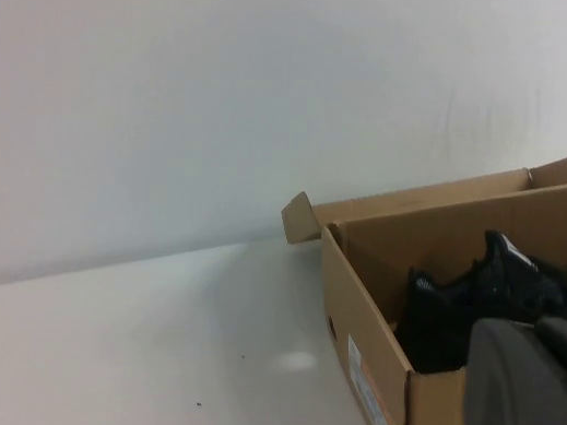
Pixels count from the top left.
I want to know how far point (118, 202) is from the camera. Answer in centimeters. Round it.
About 78 centimeters from the camera.

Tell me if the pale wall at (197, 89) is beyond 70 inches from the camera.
No

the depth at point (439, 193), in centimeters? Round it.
The camera is 82 centimeters from point (439, 193).

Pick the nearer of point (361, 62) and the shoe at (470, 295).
Closer: the shoe at (470, 295)

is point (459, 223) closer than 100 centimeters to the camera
Yes

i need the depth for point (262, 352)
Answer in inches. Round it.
The camera is 25 inches from point (262, 352).

